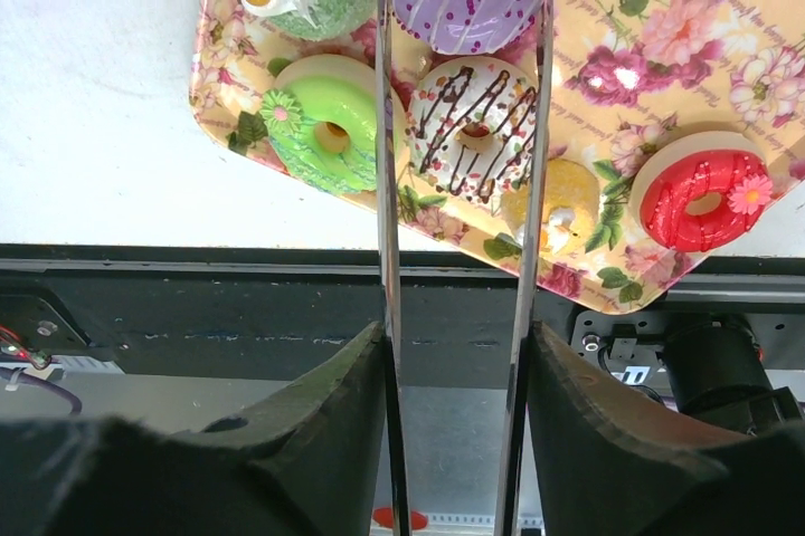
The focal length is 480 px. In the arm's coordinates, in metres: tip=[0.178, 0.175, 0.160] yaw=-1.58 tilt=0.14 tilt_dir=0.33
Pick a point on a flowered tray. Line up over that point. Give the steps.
Flowered tray: pixel (782, 72)
Where the gripper would land: (470, 144)
Offset right in the picture ≈ 0.147 m
Offset up in the picture ≈ 0.030 m
Picture right, in the arm's axes = (cos(yaw), sin(yaw)) = (cos(-1.58), sin(-1.58)) = (-0.009, -1.000)
Picture up, in the arm's axes = (-sin(yaw), cos(yaw)) = (1.000, -0.009)
Move = offset right × picture right + offset up × picture up = 0.147 × (-0.009, -1.000) + 0.030 × (1.000, -0.009) = (0.029, -0.147) m
Goal = tip + move = (0.178, 0.175) + (0.029, -0.147) = (0.207, 0.028) m
Length of the move = √(0.029² + (-0.147)²) = 0.150 m
Lined up before moving (within 0.02 m)? 0.150 ≥ 0.02, so no
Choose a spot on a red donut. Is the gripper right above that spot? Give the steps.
Red donut: pixel (702, 187)
Where the gripper would land: (470, 144)
Offset right in the picture ≈ 0.114 m
Offset up in the picture ≈ -0.015 m
Picture right, in the arm's axes = (cos(yaw), sin(yaw)) = (cos(-1.58), sin(-1.58)) = (-0.009, -1.000)
Picture up, in the arm's axes = (-sin(yaw), cos(yaw)) = (1.000, -0.009)
Move = offset right × picture right + offset up × picture up = 0.114 × (-0.009, -1.000) + (-0.015) × (1.000, -0.009) = (-0.016, -0.114) m
Goal = tip + move = (0.178, 0.175) + (-0.016, -0.114) = (0.162, 0.061) m
Length of the move = √((-0.016)² + (-0.114)²) = 0.115 m
Lined up (within 0.02 m)? 0.115 ≥ 0.02, so no
